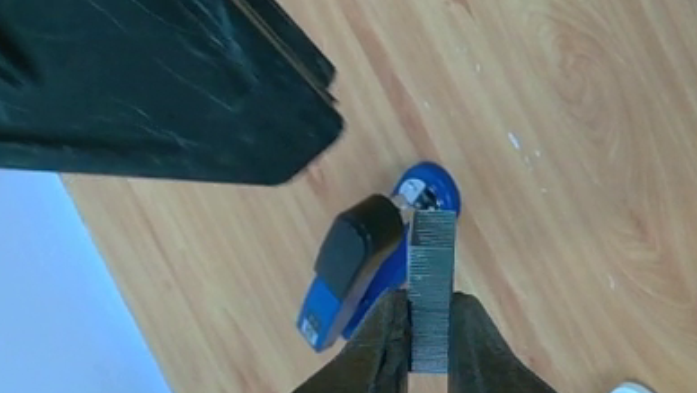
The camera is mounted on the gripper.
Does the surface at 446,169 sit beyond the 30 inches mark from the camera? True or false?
false

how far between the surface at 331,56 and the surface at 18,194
17.2 inches

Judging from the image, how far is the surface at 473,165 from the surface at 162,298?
15.3 inches

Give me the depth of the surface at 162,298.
27.0 inches

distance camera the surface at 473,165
15.1 inches

